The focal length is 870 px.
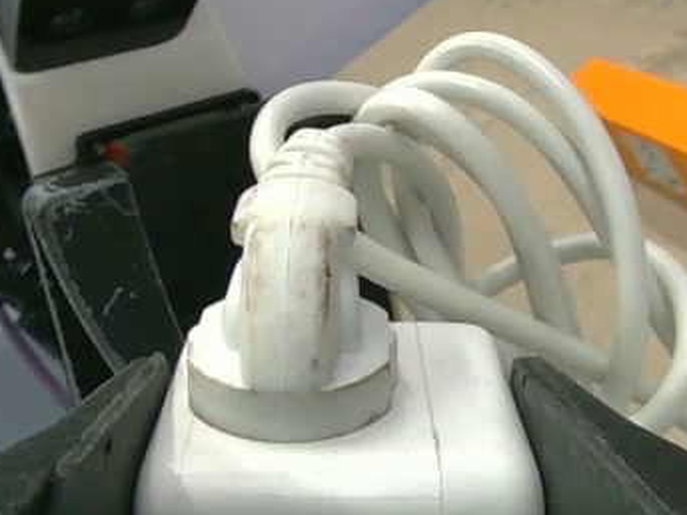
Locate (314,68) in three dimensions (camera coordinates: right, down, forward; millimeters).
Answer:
(-26, -169, 768)

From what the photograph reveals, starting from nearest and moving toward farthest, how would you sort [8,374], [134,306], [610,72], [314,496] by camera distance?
[314,496]
[134,306]
[610,72]
[8,374]

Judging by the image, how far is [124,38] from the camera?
0.639 ft

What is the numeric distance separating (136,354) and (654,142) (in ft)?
0.964

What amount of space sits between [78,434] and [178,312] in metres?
0.105

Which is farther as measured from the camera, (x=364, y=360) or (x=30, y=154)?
(x=30, y=154)

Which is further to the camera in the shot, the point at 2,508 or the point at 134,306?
the point at 134,306

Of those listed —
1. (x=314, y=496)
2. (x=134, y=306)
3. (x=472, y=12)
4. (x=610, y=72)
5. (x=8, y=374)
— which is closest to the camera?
(x=314, y=496)

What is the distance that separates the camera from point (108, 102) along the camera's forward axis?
206 mm

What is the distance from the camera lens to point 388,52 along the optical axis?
725 millimetres

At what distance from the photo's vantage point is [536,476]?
11.2 cm

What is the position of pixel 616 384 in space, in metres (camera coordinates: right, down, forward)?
(0.054, 0.025, 0.172)

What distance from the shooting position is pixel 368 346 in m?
0.123

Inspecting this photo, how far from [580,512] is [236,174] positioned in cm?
13.8

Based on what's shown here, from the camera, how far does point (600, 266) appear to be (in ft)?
1.395

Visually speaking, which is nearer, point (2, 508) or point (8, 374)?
point (2, 508)

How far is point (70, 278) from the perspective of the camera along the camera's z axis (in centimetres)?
18.7

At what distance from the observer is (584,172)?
18.5cm

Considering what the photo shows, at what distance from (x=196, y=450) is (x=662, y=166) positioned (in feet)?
1.163

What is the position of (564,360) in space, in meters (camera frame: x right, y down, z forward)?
(0.042, 0.019, 0.167)

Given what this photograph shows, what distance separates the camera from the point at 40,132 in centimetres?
20.0

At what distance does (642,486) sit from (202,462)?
0.056 m
